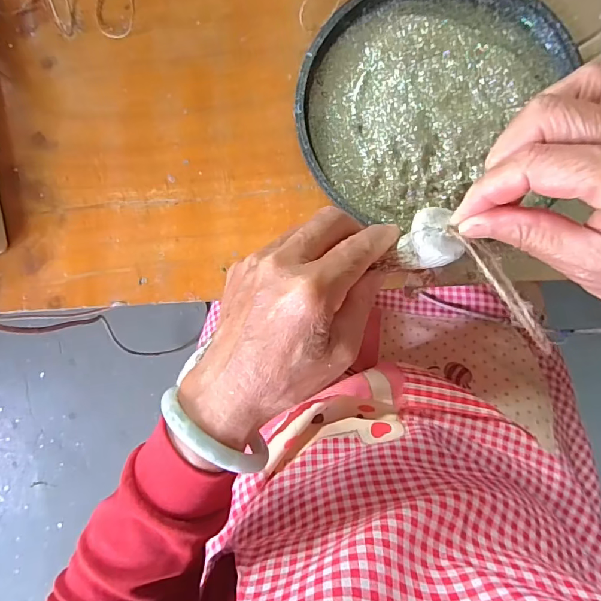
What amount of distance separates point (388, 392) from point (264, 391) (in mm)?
228

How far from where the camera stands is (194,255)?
0.372 meters

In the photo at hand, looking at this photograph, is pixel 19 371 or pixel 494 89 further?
pixel 19 371

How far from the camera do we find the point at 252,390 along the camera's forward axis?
0.223 meters

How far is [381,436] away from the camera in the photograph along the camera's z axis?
385mm

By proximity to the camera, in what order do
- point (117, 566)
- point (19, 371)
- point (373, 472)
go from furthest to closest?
point (19, 371), point (373, 472), point (117, 566)

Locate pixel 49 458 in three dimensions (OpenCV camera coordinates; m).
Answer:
(-0.580, 0.363, 0.977)

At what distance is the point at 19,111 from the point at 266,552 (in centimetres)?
41.6

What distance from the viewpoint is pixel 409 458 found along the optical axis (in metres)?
0.347

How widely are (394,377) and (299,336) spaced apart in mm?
241

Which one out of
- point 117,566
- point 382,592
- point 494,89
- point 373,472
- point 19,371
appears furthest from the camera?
point 19,371

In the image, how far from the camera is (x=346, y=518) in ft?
0.976

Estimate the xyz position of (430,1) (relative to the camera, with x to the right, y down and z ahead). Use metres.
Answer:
(0.112, -0.263, 0.374)

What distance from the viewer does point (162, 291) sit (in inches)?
14.67

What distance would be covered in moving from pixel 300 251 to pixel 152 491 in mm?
156

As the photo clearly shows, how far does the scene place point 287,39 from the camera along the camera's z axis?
0.373 metres

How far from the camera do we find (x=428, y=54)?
368 millimetres

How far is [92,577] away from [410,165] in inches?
14.41

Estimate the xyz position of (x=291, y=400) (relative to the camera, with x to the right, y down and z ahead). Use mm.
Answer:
(-5, 51, 229)

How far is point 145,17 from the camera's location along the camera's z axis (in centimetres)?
37.0

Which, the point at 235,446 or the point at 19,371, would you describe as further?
the point at 19,371

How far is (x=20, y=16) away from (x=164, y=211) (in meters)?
0.232
